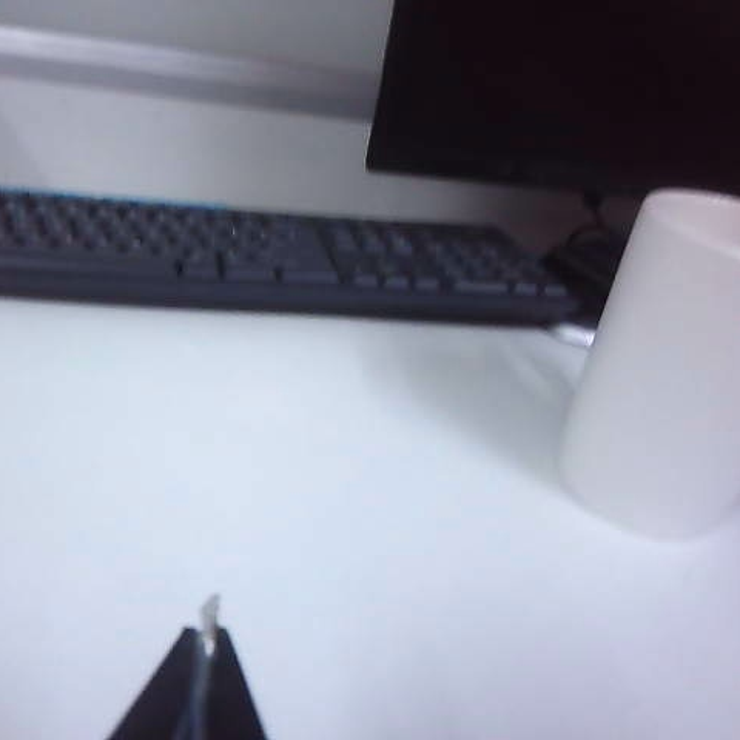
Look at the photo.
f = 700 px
Input: Could you work out how far sideways the hand must move to line up with the cup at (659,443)? I need it in cm. Round it. Don't use digits.
Output: Sixteen centimetres to the right
Input: Determine if the end effector, advanced 40 centimetres along its pointing direction, would still be short of the cup. Reply YES or NO.
Output: NO
